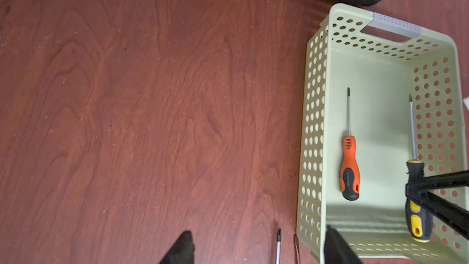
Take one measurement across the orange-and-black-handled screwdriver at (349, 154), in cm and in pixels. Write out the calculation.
Physical span ≈ 15.2 cm
Edge pixels: (349, 91), (349, 200)
Span in pixels = 200 - 91 = 109 px
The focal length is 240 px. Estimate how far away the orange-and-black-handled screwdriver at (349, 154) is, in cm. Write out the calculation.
Distance = focal length · physical span / span in pixels = 240 · 15.2 / 109 = 33.5 cm
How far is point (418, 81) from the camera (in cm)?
39.7
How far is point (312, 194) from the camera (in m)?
0.286
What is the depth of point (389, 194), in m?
0.366
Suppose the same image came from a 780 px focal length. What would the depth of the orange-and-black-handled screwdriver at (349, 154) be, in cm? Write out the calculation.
Distance = focal length · physical span / span in pixels = 780 · 15.2 / 109 = 108.8 cm
